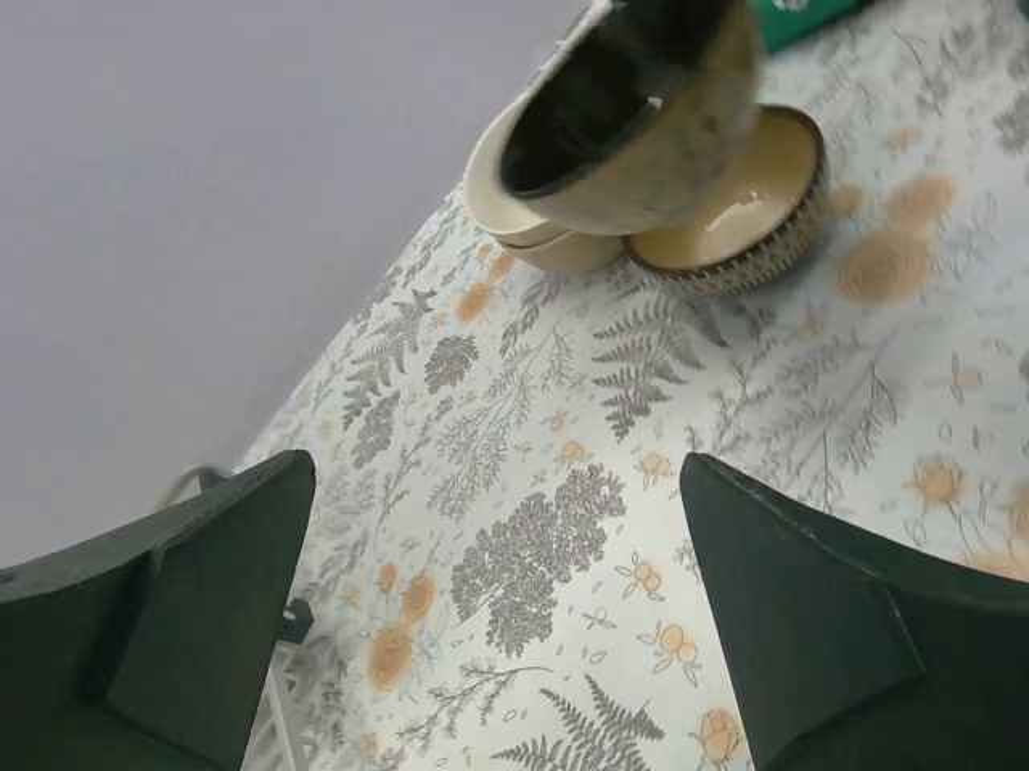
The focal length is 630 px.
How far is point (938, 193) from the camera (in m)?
0.314
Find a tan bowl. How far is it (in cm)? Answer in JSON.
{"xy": [769, 180], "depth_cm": 36.2}
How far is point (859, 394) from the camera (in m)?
0.292
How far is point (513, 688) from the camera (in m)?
0.335
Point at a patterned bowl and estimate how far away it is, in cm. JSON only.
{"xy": [605, 180], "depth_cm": 21.1}
